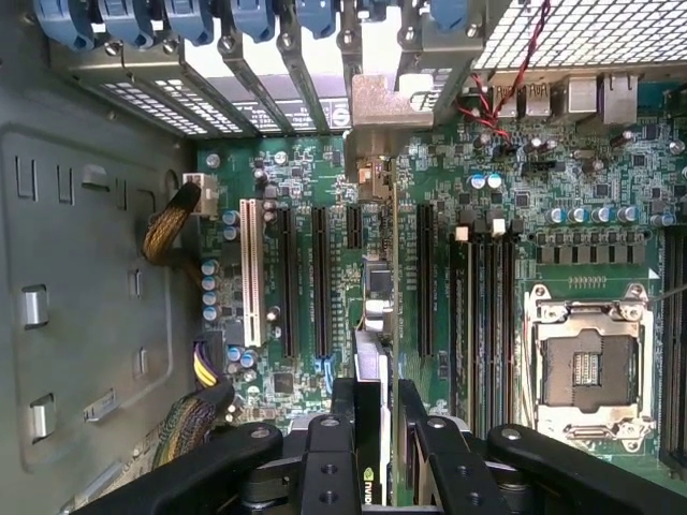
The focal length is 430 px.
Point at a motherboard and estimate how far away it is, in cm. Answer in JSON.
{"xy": [505, 267], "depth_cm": 24.7}
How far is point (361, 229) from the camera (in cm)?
24.3
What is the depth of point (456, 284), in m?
0.251
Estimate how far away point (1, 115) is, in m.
0.129
